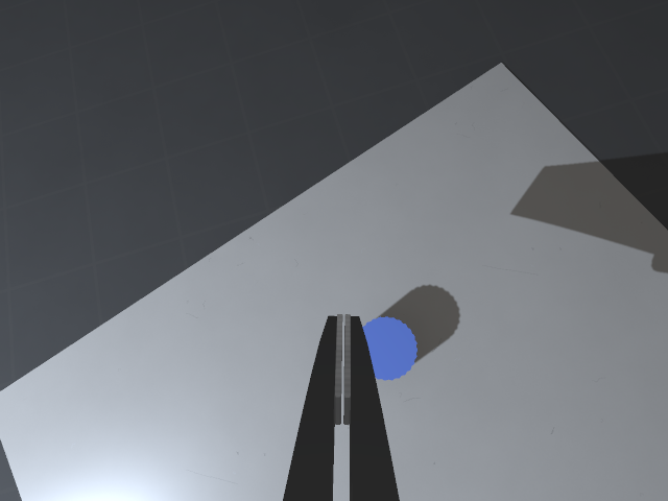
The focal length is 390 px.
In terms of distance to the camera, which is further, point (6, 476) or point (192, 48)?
point (192, 48)

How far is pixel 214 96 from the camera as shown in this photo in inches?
10.86

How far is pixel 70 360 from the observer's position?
238 mm

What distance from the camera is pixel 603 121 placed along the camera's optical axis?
0.792ft

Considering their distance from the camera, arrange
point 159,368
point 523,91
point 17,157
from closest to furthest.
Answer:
point 159,368 < point 523,91 < point 17,157

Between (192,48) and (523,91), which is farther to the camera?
(192,48)

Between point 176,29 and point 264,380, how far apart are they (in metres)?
0.265

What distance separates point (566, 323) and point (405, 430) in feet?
0.349

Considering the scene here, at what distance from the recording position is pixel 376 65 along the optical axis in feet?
0.881

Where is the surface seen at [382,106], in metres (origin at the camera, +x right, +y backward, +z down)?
(0.033, -0.260, -0.096)

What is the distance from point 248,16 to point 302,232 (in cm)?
17.6

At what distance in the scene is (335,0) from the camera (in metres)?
0.286

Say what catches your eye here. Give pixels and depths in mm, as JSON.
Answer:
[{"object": "cap", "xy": [390, 348], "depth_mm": 200}]

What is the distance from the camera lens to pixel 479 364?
0.700 ft

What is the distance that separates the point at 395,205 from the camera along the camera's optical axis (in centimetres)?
24.1

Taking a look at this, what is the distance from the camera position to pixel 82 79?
29.2cm

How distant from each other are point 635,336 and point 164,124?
32.0 centimetres

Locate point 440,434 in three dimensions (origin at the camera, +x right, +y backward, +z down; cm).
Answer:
(5.7, -20.7, 9.8)
